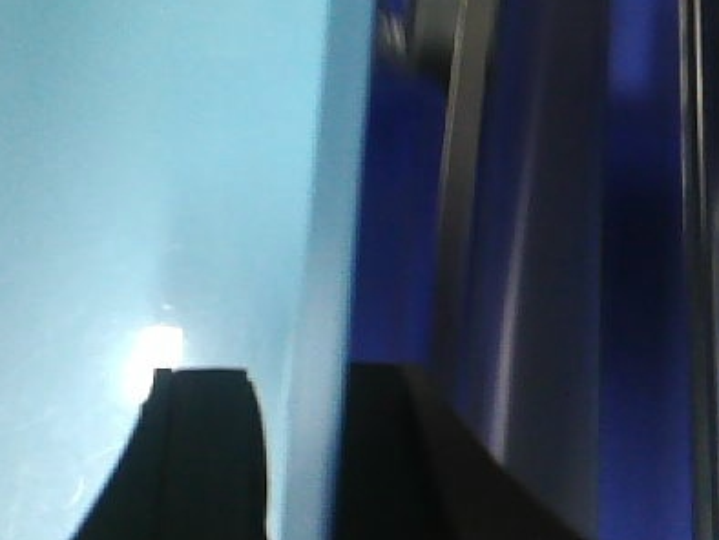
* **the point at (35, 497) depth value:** 21 cm
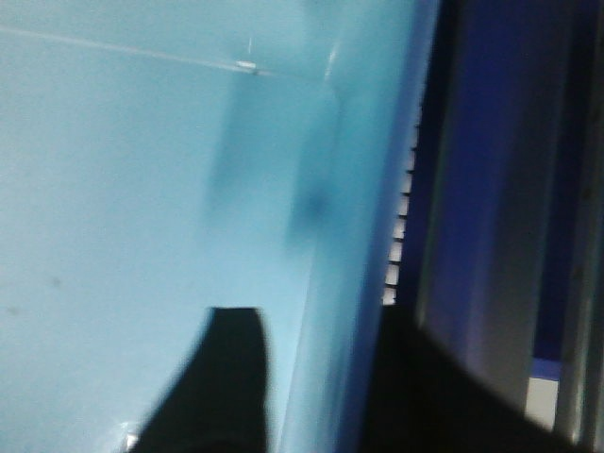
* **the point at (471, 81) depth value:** 20 cm
